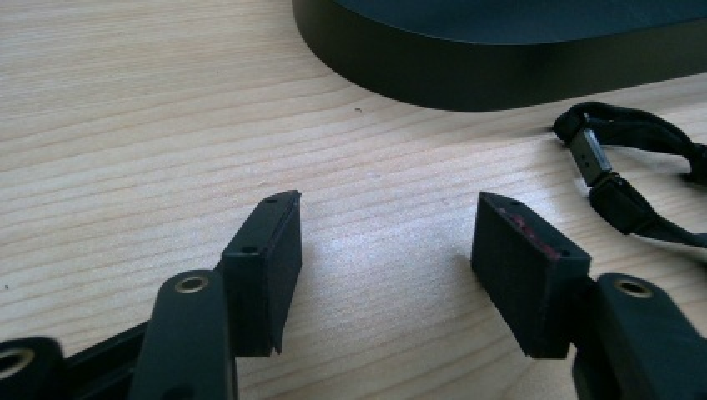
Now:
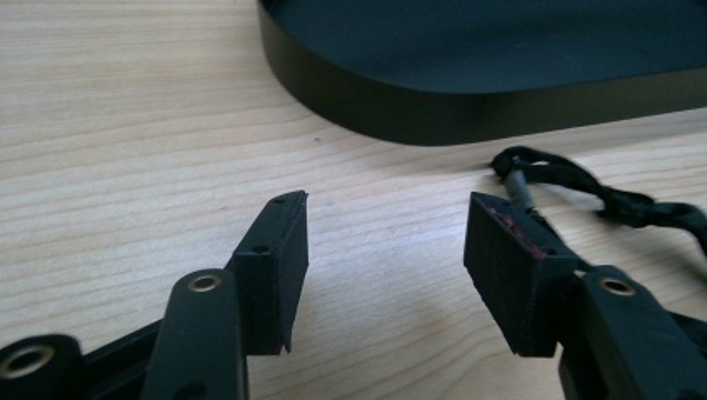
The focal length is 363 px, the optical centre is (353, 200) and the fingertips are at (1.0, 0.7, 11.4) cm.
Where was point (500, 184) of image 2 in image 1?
[565, 148]
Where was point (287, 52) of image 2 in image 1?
[313, 17]
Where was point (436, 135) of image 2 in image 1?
[484, 100]
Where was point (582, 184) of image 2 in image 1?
[666, 143]
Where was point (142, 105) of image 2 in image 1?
[175, 84]
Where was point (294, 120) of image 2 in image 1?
[332, 91]
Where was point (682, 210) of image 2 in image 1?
out of view
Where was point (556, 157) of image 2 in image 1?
[634, 113]
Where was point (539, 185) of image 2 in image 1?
[610, 148]
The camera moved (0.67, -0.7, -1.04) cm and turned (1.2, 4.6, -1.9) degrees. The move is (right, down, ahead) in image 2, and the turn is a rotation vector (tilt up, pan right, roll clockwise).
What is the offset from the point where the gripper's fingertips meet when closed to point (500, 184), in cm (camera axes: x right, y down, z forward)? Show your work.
Match in image 1: (565, 148)
Lens distortion: small
Corrected for the turn = (565, 148) rotated by (-1.2, -4.6, 1.9) degrees = (529, 164)
Shift in x = 529 - 500 = 29 px
Pixels from centre = 529 - 353 = 176 px
Depth = (focal length · move right - pixels from centre · move ahead) / shift = (363 · 0.67 - 176 · (-1.04)) / 29 = (243.21 - (-183.04)) / 29 = 426.25 / 29 = 14.7 cm
Right of the camera = (x - centre x) · depth / focal length = (500 - 353) · 14.7 / 363 = 6.0 cm
Down from the camera = (y - centre y) · depth / focal length = (184 - 200) · 14.7 / 363 = -0.6 cm
From the fingertips = (right, down, depth) - fingertips = (6.0, -0.6, 14.7) - (1.0, 0.7, 11.4) = (5.0, -1.3, 3.3) cm
Between the fingers? no
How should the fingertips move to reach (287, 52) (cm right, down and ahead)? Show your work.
Match in image 1: (313, 17)
Lens distortion: small
Corrected for the turn = (313, 17) rotated by (-1.2, -4.6, 1.9) degrees = (290, 23)
Shift in y = 23 - 52 = -29 px
Pixels from centre = 23 - 200 = -177 px
Depth = (focal length · move down - pixels from centre · move ahead) / shift = (363 · (-0.7) - (-177) · (-1.04)) / (-29) = (-254.1 - 184.08) / (-29) = -438.18 / (-29) = 15.1 cm
Right of the camera = (x - centre x) · depth / focal length = (287 - 353) · 15.1 / 363 = -2.7 cm
Down from the camera = (y - centre y) · depth / focal length = (52 - 200) · 15.1 / 363 = -6.2 cm
From the fingertips = (right, down, depth) - fingertips = (-2.7, -6.2, 15.1) - (1.0, 0.7, 11.4) = (-3.7, -6.9, 3.7) cm
Between the fingers? no
